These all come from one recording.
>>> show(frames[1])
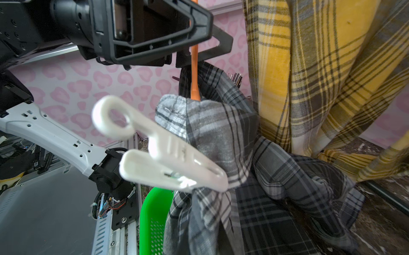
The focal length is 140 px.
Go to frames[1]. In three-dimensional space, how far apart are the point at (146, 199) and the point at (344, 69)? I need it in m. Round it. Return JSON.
{"result_m": 0.42}
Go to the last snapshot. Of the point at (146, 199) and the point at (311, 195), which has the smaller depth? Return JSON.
{"result": "point at (311, 195)"}
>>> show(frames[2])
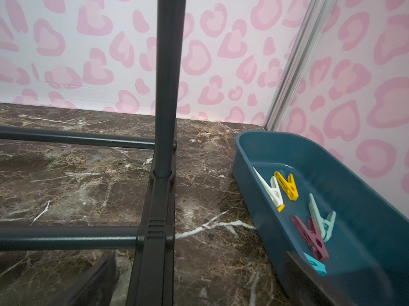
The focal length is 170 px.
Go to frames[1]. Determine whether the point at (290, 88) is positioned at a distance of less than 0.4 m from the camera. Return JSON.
{"result": true}
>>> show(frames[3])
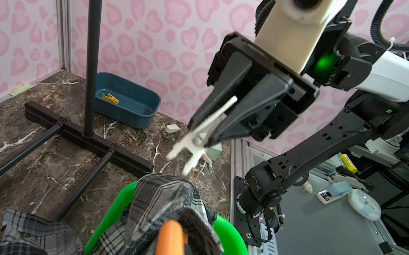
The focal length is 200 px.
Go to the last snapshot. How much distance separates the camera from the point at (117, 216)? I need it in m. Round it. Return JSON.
{"result_m": 0.32}
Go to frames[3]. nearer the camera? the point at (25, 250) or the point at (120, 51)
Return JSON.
{"result": "point at (25, 250)"}
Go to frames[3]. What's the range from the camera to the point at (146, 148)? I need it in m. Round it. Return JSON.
{"result_m": 0.59}
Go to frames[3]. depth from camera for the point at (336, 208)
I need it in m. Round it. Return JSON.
{"result_m": 0.76}
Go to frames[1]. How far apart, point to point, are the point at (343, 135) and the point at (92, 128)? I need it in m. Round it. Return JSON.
{"result_m": 0.87}
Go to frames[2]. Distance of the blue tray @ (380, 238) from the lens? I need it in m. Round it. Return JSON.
{"result_m": 0.22}
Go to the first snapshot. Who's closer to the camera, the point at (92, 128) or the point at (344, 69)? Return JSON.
{"result": "point at (344, 69)"}
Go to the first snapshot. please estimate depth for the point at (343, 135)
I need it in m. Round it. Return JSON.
{"result_m": 0.33}
